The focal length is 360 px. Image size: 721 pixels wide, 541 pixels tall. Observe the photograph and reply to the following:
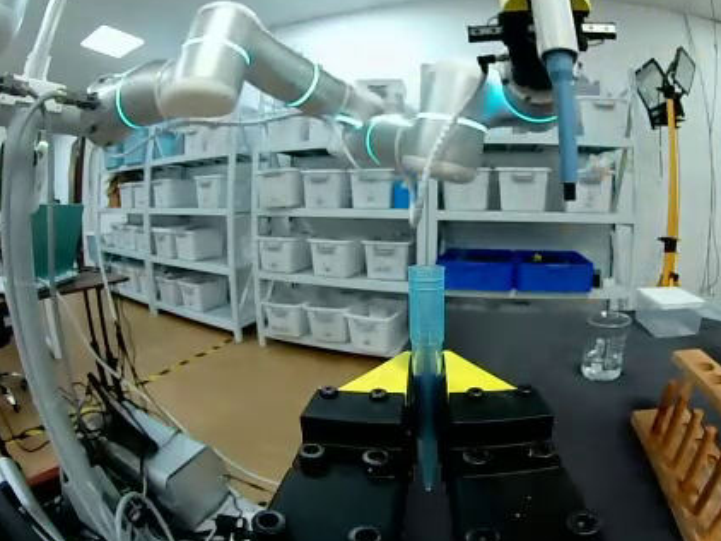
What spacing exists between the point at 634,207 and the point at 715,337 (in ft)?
4.76

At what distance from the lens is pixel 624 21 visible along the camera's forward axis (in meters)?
1.61

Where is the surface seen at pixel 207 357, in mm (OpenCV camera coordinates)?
(-1047, 601, 2244)

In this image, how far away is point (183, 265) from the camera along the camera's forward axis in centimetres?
272.5

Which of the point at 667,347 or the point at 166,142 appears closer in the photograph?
the point at 667,347

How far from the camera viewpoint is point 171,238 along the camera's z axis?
9.126 feet

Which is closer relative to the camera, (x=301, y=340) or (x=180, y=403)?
(x=180, y=403)

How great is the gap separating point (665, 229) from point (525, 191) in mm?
1194

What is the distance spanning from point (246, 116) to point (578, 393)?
8.518 ft

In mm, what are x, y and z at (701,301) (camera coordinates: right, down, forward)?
(581, 80, 418)

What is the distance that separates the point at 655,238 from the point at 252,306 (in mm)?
3008

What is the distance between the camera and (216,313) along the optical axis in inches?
110.28

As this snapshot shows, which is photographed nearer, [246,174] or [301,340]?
[301,340]

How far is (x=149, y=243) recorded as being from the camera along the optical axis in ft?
9.58

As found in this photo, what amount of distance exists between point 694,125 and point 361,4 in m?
2.76

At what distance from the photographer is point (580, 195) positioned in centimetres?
157.6

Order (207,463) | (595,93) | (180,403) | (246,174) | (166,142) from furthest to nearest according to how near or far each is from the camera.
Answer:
(166,142), (246,174), (595,93), (180,403), (207,463)

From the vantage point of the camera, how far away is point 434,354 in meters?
0.11

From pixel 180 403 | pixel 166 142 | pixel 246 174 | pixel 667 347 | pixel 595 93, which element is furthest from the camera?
pixel 166 142

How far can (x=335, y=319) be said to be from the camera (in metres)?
2.21

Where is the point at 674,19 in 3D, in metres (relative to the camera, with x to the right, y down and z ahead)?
(2.287, -1.864, 1.411)

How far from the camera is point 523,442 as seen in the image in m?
0.08

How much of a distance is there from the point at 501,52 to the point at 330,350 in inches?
94.74
